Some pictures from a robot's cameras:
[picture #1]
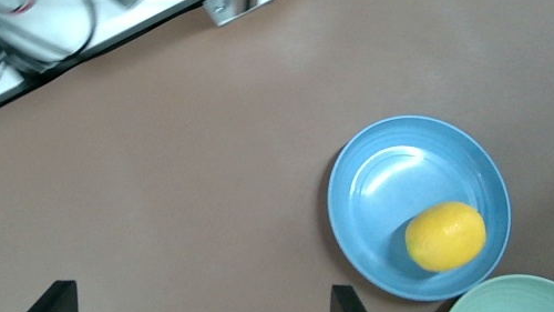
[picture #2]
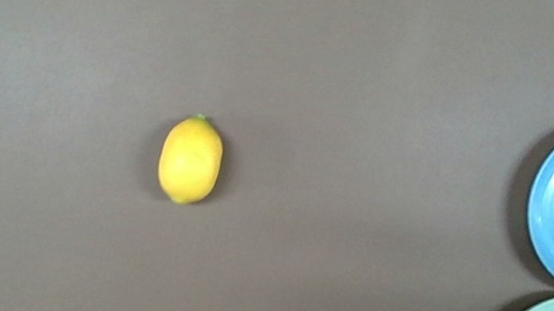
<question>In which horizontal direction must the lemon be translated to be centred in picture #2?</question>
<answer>Right.</answer>
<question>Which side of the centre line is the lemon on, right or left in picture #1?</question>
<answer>Right.</answer>
